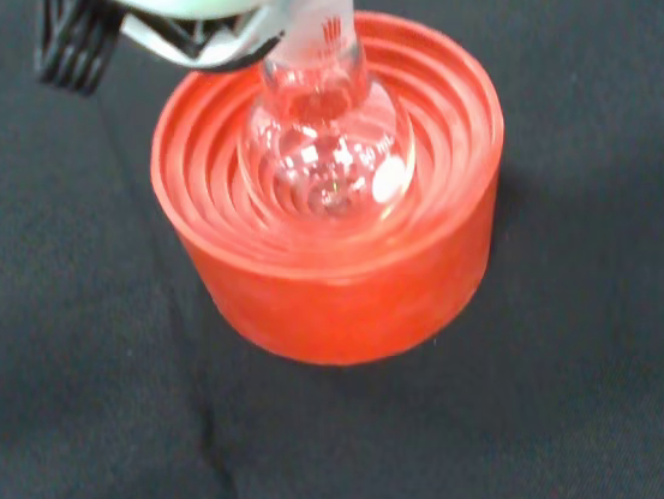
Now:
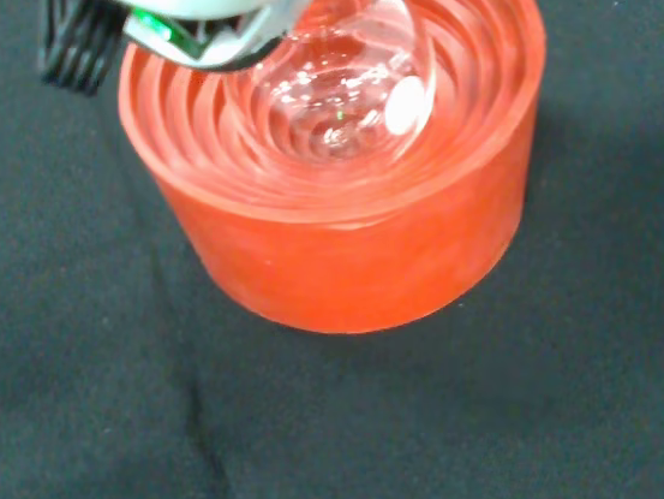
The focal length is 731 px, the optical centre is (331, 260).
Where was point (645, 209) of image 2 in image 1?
[590, 261]
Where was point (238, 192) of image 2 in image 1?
[249, 250]
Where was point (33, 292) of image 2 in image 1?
[65, 326]
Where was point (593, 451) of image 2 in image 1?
[542, 466]
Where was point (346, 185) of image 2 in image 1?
[338, 243]
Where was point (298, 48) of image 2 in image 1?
[300, 130]
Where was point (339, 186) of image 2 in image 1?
[332, 243]
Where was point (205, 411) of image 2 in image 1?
[217, 431]
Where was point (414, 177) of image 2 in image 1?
[395, 238]
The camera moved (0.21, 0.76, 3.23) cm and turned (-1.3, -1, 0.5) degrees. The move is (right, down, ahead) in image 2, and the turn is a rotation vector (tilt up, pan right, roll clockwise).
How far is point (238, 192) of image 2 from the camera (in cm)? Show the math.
In image 1: (249, 250)
Lens distortion: small
Corrected for the turn = (249, 250) rotated by (1.3, 1, -0.5) degrees = (262, 234)
Parallax in y = 234 - 192 = 42 px
Pixels from centre = 234 - 260 = -26 px
Depth = (focal length × move down - pixels from centre × move ahead) / parallax = (731 × 0.76 - (-26) × 3.23) / 42 = (555.56 - (-83.98)) / 42 = 639.54 / 42 = 15.2 cm
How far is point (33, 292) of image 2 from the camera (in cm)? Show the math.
In image 1: (65, 326)
Lens distortion: small
Corrected for the turn = (65, 326) rotated by (1.3, 1, -0.5) degrees = (80, 311)
Parallax in x = 80 - 33 = 47 px
Pixels from centre = 80 - 331 = -251 px
Depth = (focal length × move right - pixels from centre × move ahead) / parallax = (731 × 0.21 - (-251) × 3.23) / 47 = (153.51 - (-810.73)) / 47 = 964.24 / 47 = 20.5 cm
